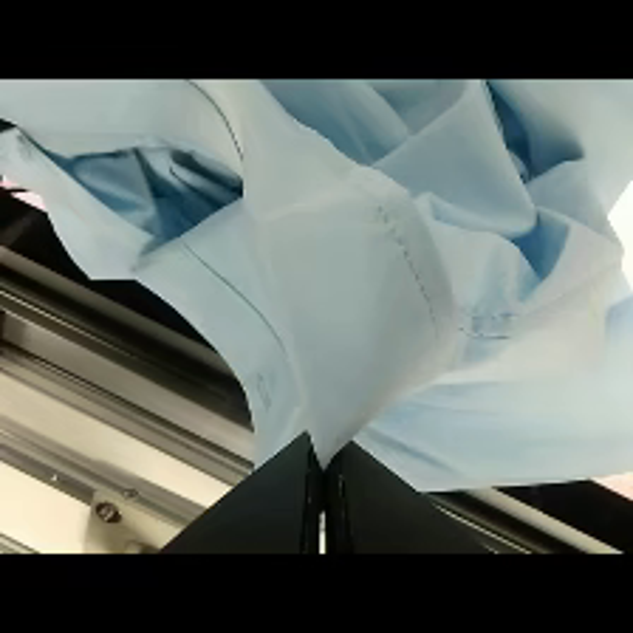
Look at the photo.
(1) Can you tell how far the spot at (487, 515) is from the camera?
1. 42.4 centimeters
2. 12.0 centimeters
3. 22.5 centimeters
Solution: 1. 42.4 centimeters
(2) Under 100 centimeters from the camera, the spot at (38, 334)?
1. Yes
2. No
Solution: 1. Yes
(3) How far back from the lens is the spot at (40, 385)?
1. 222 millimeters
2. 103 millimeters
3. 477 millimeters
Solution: 3. 477 millimeters
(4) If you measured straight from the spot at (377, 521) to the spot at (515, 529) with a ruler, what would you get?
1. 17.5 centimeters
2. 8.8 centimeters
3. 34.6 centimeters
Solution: 3. 34.6 centimeters
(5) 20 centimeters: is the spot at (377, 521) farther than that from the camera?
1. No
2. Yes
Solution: 1. No
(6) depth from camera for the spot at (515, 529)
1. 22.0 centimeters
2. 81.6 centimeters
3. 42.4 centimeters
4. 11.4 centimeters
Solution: 3. 42.4 centimeters
